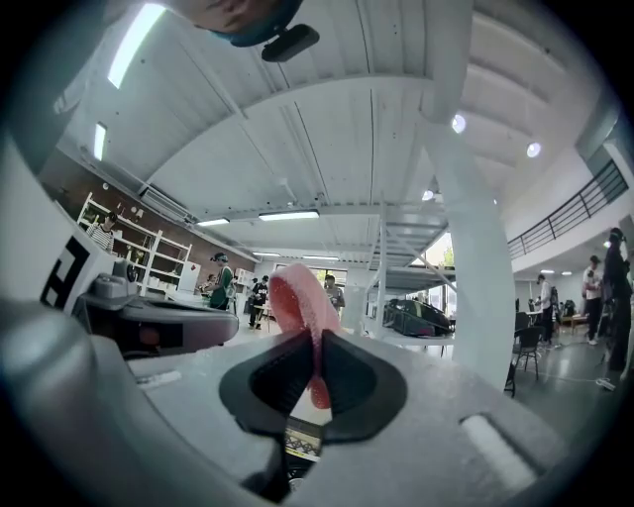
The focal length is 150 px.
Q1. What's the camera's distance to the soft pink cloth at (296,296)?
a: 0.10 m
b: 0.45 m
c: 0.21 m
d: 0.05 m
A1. a

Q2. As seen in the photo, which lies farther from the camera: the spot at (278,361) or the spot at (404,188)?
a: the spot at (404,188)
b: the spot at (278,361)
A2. a

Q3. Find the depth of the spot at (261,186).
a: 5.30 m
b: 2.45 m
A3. b

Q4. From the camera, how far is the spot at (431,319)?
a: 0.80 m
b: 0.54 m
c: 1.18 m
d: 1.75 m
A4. a

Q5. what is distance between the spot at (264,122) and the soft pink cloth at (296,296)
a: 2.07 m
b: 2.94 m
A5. a

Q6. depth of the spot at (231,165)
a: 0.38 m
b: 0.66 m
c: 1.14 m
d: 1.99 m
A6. d

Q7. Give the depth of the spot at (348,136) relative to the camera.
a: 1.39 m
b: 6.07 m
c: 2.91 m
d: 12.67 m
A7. a

